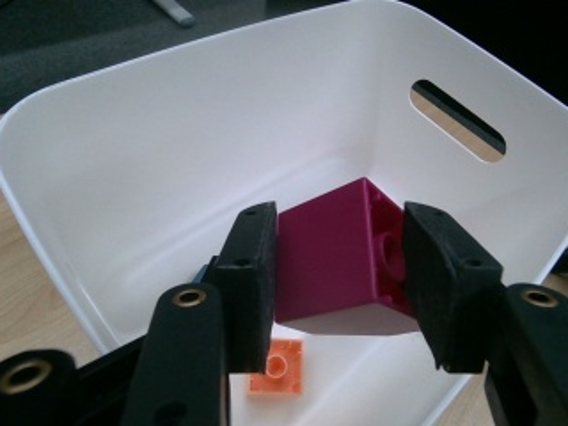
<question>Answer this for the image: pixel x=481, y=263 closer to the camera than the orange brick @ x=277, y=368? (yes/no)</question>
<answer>yes</answer>
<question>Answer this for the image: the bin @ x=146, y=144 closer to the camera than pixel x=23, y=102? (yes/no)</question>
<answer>no</answer>
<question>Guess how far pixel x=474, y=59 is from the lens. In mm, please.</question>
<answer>239 millimetres</answer>
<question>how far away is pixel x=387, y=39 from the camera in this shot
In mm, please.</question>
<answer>271 millimetres</answer>
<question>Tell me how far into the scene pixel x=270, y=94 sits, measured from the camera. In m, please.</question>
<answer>0.253 metres</answer>
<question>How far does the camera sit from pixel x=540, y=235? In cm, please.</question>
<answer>20.6 centimetres</answer>
